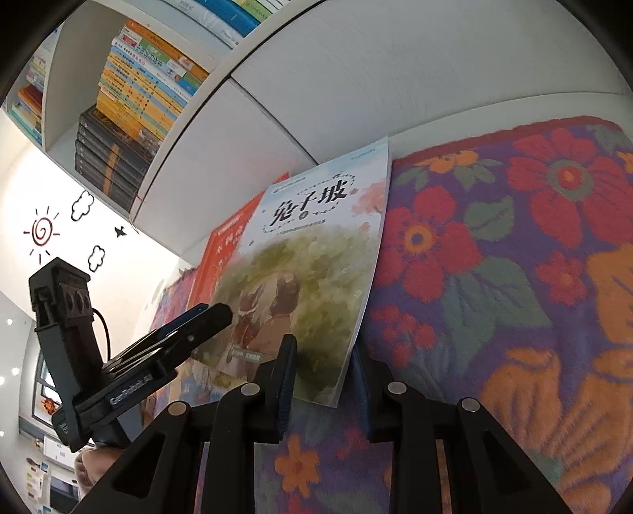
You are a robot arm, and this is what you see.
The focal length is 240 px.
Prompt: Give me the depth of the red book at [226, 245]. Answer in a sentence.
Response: Judging by eye, the red book at [226, 245] is 0.304m from the camera.

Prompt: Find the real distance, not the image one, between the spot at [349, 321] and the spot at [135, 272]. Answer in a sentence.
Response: The Euclidean distance from the spot at [349, 321] to the spot at [135, 272] measures 1.775m.

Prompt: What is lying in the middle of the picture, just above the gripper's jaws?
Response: A thin illustrated book

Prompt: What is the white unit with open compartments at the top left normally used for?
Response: Storing books

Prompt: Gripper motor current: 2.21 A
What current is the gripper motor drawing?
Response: The gripper motor is drawing 2.21 A.

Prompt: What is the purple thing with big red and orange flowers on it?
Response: A floral fabric cover

